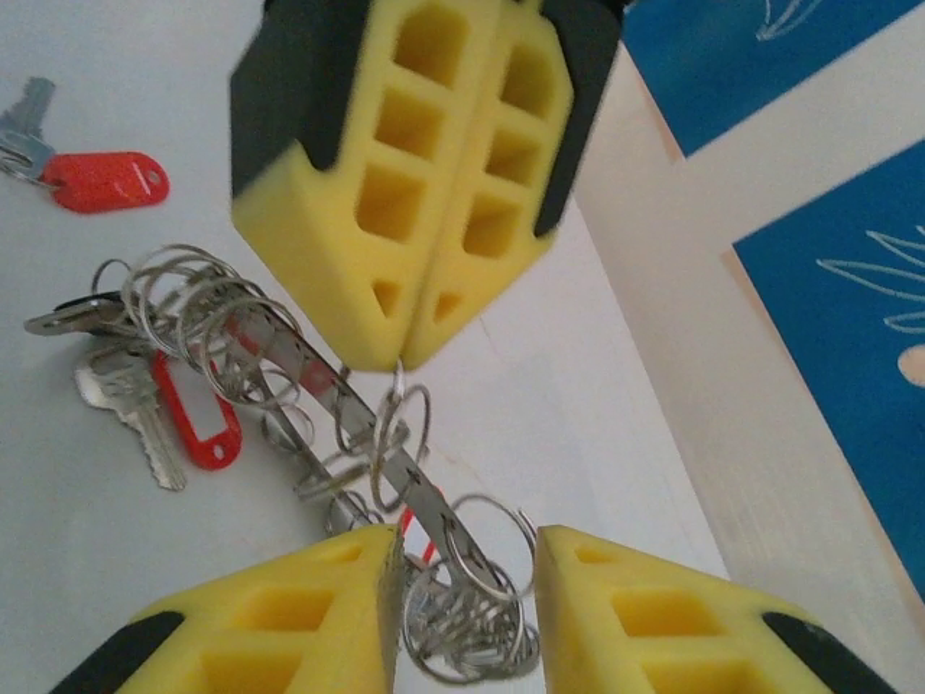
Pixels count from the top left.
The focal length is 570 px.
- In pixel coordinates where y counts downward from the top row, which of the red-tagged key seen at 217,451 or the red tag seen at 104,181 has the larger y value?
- the red-tagged key
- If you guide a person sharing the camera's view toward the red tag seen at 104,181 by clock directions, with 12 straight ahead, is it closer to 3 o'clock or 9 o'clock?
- 9 o'clock
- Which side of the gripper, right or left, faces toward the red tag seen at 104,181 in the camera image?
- left
